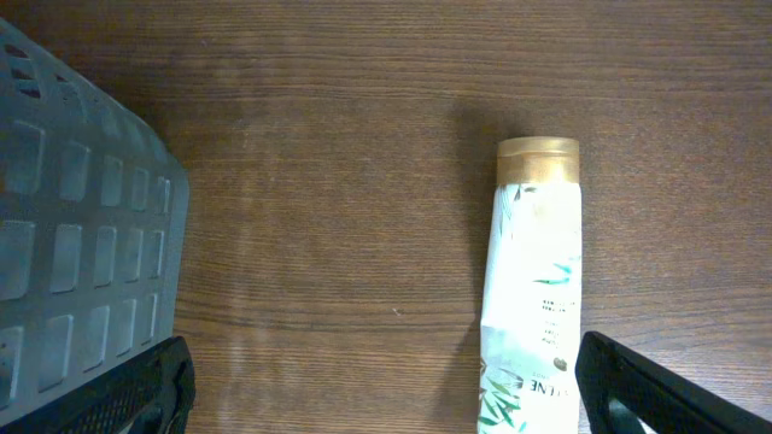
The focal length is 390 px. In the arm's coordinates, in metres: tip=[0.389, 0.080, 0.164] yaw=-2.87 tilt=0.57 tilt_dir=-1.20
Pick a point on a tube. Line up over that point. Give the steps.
Tube: pixel (532, 299)
Where the gripper would land: (401, 295)
Error right in the image: about 0.081 m
Error up in the image: about 0.000 m
Image right, in the arm's axes = (cos(yaw), sin(yaw)) = (cos(-2.87), sin(-2.87)) = (-0.963, -0.268)
Image up, in the arm's axes = (-sin(yaw), cos(yaw)) = (0.268, -0.963)
Move = error right * image right + error up * image up = 0.081 * (-0.963, -0.268) + 0.000 * (0.268, -0.963) = (-0.078, -0.022) m
New position = tip + move = (0.389, 0.080) + (-0.078, -0.022) = (0.311, 0.058) m
Length of the move = sqrt((-0.078)^2 + (-0.022)^2) = 0.081 m
Lined up already (within 0.02 m)? 0.081 >= 0.02, so no
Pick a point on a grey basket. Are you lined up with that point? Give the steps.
Grey basket: pixel (94, 180)
Where the gripper would land: (401, 295)
Error right in the image: about -0.130 m
Error up in the image: about 0.057 m
Image right, in the arm's axes = (cos(yaw), sin(yaw)) = (cos(-2.87), sin(-2.87)) = (-0.963, -0.268)
Image up, in the arm's axes = (-sin(yaw), cos(yaw)) = (0.268, -0.963)
Move = error right * image right + error up * image up = -0.130 * (-0.963, -0.268) + 0.057 * (0.268, -0.963) = (0.140, -0.020) m
New position = tip + move = (0.389, 0.080) + (0.140, -0.020) = (0.529, 0.060) m
Length of the move = sqrt(0.140^2 + (-0.020)^2) = 0.141 m
Lined up (within 0.02 m)? 0.141 >= 0.02, so no
